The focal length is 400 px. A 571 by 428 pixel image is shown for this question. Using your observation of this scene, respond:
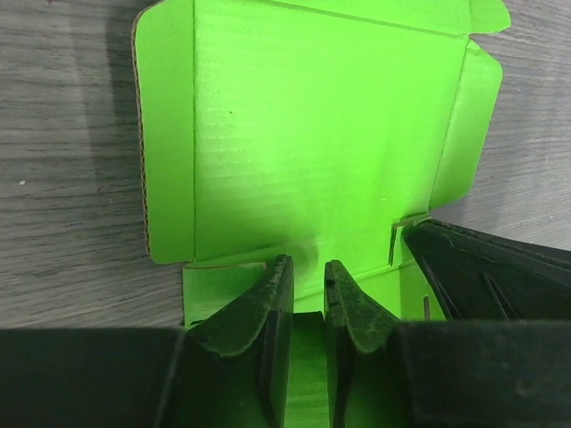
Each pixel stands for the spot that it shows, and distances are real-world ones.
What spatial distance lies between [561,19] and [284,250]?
20.3 cm

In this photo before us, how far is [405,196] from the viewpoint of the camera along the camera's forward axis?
0.592ft

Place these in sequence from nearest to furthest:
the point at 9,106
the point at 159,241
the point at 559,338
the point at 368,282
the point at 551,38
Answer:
the point at 559,338
the point at 9,106
the point at 159,241
the point at 368,282
the point at 551,38

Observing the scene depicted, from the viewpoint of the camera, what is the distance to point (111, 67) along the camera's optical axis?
0.10 metres

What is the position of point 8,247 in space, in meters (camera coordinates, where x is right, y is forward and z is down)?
(-0.070, 0.105, 0.009)

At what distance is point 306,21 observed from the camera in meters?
0.13

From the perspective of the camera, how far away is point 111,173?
0.369ft

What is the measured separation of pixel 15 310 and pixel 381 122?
0.447 ft

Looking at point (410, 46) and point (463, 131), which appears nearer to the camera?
point (410, 46)

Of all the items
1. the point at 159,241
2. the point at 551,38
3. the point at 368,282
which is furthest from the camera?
the point at 551,38

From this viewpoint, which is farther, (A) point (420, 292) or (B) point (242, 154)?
(A) point (420, 292)

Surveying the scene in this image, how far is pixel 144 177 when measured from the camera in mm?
116

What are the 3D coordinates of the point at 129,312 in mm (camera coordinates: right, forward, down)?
(-48, 126, 31)

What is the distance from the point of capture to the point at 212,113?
12.3cm

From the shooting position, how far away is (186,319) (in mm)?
138

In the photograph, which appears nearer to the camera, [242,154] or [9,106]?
[9,106]

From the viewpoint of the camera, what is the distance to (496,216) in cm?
23.0

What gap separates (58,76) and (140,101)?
1.9 centimetres

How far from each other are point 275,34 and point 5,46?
70 mm

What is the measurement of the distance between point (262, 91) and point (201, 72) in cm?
2.1

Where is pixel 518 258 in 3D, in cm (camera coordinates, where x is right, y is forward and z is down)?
(9.6, 15.7, 1.8)

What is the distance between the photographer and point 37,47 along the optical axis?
9.6 centimetres
